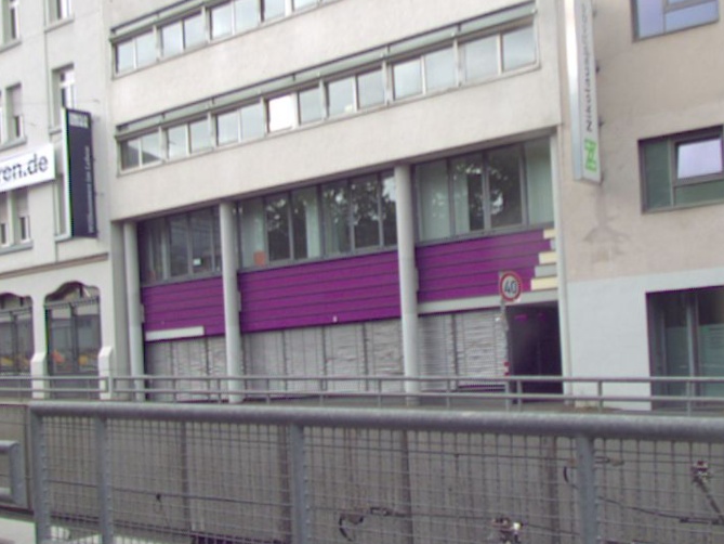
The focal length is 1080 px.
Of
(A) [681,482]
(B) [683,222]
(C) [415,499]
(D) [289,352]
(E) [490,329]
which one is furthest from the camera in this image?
(D) [289,352]

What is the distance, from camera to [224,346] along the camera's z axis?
32432 mm

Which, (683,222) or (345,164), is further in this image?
(345,164)

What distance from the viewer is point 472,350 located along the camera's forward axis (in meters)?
27.1

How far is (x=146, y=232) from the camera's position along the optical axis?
3525 centimetres

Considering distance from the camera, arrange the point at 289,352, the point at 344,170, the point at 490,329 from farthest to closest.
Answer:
1. the point at 289,352
2. the point at 344,170
3. the point at 490,329

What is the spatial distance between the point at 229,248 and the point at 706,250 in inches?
555

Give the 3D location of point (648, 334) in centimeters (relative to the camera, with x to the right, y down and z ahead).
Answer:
(614, 132, 2349)

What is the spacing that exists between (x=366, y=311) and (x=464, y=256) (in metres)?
3.26

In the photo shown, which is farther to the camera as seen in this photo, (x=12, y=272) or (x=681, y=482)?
(x=12, y=272)

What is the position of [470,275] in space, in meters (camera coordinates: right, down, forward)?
(2.67, 0.11, 27.02)

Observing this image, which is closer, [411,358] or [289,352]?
[411,358]

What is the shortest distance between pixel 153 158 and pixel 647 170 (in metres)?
17.9

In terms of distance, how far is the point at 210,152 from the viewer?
31.7 meters

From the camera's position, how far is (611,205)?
24.0m

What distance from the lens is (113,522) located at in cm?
1640

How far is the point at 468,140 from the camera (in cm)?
2627

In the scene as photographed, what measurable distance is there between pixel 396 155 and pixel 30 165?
15.2m

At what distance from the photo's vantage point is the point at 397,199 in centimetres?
2789

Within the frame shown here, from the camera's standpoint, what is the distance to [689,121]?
76.0 ft

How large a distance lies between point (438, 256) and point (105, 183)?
1255cm

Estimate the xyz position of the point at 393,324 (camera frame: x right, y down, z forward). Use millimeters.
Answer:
(808, 1369, 28564)

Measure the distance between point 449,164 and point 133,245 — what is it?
1172 cm
